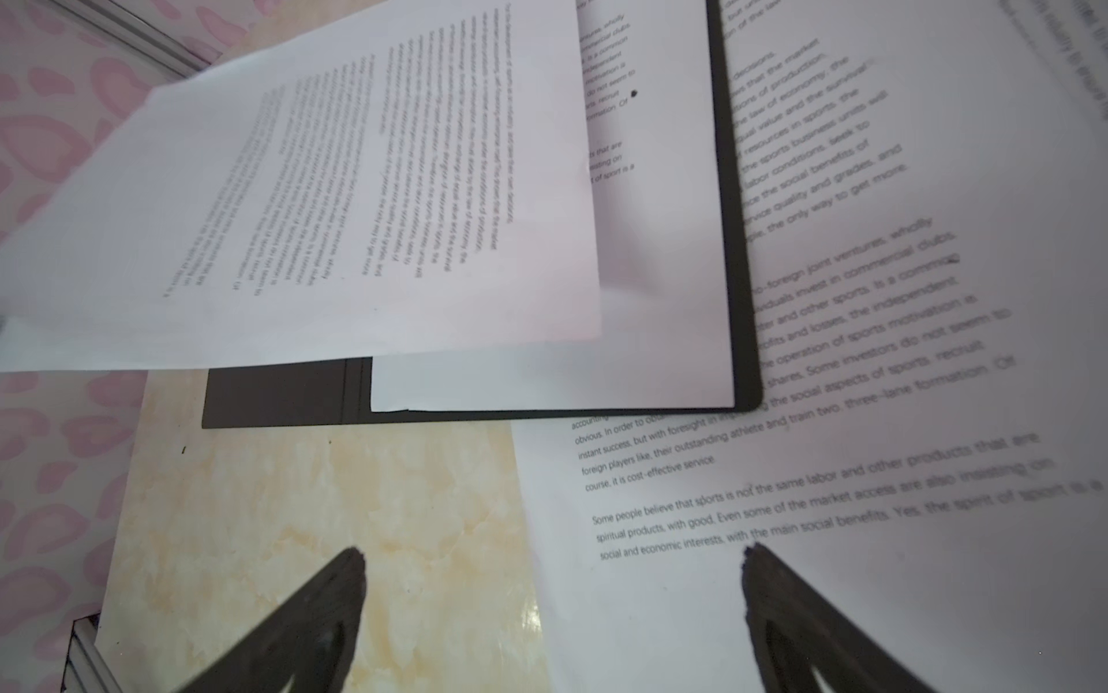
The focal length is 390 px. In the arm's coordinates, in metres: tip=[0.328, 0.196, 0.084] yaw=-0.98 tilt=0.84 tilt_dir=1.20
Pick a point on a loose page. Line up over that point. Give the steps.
Loose page: pixel (659, 600)
Where the gripper would land: (643, 514)
Gap right in the picture ≈ 0.005 m
Gap up in the picture ≈ -0.029 m
Picture right, in the arm's axes = (cos(yaw), sin(yaw)) = (cos(-0.98), sin(-0.98)) = (0.557, -0.830)
Picture up, in the arm's axes = (-sin(yaw), cos(yaw)) = (0.830, 0.557)
Move = gap right * picture right + gap up * picture up = 0.005 * (0.557, -0.830) + (-0.029) * (0.830, 0.557) = (-0.021, -0.020) m
Target = tip + move = (0.328, 0.196) + (-0.021, -0.020) = (0.307, 0.176) m
Length of the move = sqrt((-0.021)^2 + (-0.020)^2) = 0.029 m
Lined up to begin with (within 0.02 m)? 0.029 >= 0.02, so no
